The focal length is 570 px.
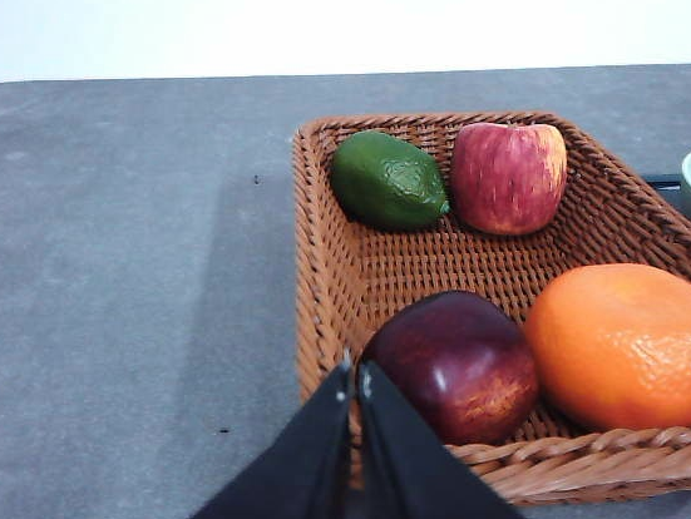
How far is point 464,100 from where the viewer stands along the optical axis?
24.49 inches

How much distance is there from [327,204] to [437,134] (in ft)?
0.399

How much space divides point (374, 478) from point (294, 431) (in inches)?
0.61

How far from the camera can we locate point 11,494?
234 mm

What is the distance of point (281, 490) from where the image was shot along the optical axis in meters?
0.079

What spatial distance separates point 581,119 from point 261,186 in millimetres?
340

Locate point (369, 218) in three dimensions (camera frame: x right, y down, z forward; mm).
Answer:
(15, -26, 366)

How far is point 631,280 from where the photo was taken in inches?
9.01

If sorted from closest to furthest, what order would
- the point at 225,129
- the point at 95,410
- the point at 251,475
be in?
the point at 251,475, the point at 95,410, the point at 225,129

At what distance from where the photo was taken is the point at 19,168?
481 mm

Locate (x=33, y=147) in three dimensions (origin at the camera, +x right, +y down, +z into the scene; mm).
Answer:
(-278, -100, 516)

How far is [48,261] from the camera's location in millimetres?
369

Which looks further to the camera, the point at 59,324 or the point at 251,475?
the point at 59,324

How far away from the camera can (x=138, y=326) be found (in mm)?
317

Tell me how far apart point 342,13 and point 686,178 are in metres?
0.459

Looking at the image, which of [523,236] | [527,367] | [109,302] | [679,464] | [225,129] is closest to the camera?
[679,464]

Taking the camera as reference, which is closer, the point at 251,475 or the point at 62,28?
the point at 251,475

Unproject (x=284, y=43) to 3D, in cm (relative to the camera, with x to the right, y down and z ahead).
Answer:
(-7.3, -25.8, 67.5)

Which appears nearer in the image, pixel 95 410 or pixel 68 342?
pixel 95 410

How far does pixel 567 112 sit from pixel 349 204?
34.0 cm

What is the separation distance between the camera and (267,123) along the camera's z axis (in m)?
0.568

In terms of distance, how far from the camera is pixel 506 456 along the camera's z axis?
16.7 centimetres

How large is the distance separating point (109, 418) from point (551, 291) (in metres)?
0.204
